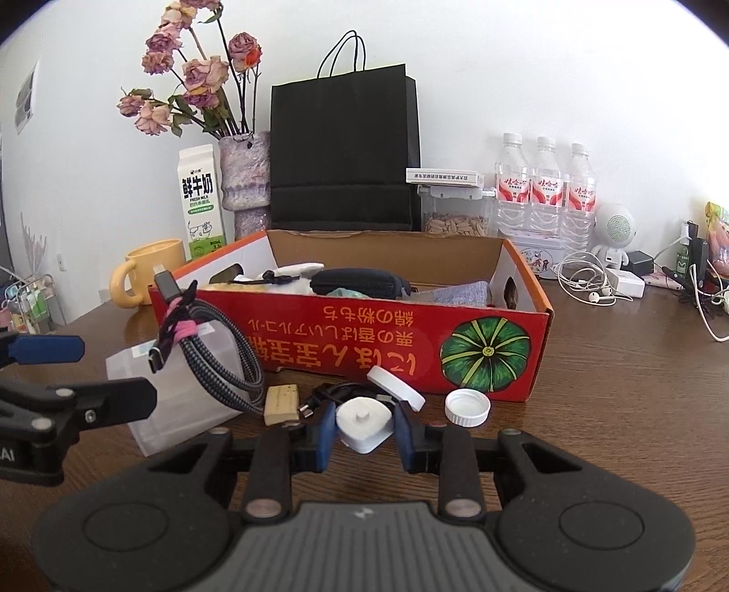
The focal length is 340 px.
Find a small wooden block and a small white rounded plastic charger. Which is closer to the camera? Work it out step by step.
Small wooden block: pixel (281, 403), depth ~ 21.5 cm
Small white rounded plastic charger: pixel (365, 421), depth ~ 13.0 cm
Depths: 13.0 < 21.5
Answer: small white rounded plastic charger
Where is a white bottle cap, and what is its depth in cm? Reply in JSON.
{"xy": [467, 407], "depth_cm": 21.1}
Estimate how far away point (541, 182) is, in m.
0.475
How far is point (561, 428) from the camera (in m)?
0.196
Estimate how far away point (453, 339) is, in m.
0.211
